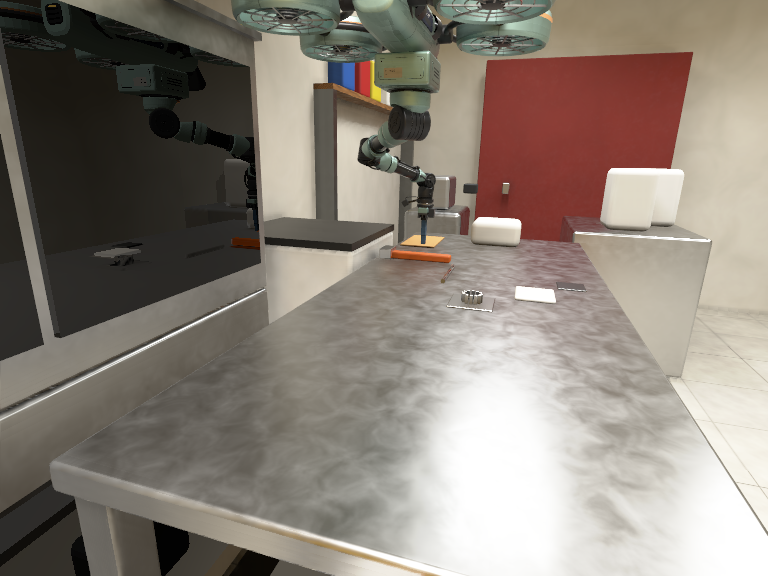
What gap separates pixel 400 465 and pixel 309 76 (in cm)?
233.4

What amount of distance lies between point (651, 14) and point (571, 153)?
1252 millimetres

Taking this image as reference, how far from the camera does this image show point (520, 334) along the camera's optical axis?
108.7 cm

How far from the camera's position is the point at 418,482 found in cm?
58.0

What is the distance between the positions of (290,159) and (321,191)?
0.34 meters

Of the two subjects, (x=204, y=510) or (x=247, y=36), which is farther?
(x=247, y=36)

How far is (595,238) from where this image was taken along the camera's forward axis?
8.899ft

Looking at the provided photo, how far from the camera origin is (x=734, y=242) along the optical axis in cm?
394.5

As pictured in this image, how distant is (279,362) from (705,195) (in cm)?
439.5

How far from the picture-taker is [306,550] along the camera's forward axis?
0.50m

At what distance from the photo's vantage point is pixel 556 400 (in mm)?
788

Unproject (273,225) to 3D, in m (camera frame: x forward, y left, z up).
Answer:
(2.025, 0.505, 0.285)

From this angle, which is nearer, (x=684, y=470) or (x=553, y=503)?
(x=553, y=503)

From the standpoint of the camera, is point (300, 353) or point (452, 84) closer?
point (300, 353)

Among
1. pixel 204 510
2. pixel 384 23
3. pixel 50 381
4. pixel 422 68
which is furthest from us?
pixel 422 68

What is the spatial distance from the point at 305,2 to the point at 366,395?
0.82 m

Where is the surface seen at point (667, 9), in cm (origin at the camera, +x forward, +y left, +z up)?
(366.1, -234.0, 229.9)

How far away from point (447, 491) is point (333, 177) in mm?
2243

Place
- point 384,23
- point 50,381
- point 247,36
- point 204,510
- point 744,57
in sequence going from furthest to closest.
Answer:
point 744,57, point 247,36, point 384,23, point 50,381, point 204,510

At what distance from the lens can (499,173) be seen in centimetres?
415.2

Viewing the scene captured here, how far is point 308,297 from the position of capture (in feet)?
5.72

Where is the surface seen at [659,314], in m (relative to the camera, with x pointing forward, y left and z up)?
(2.716, -1.687, -0.162)

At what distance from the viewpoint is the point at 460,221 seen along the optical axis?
300.0cm
